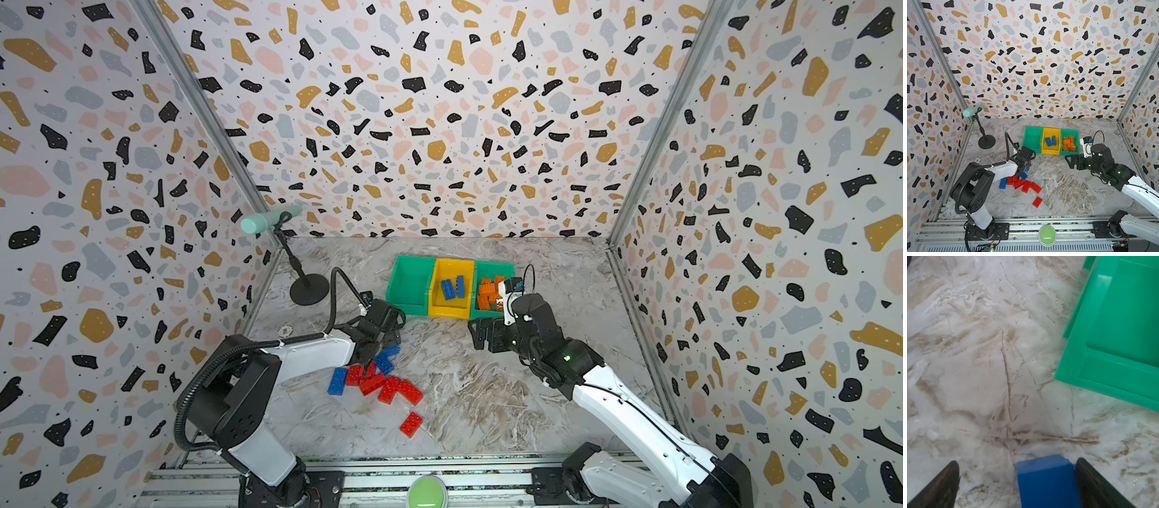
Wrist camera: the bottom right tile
Relative to the gripper, where exactly is the blue brick @ (1046, 480): left/right, above/below, ahead/behind, in cm?
Answer: Right 1.9 cm, then down 0.1 cm, then back 0.8 cm
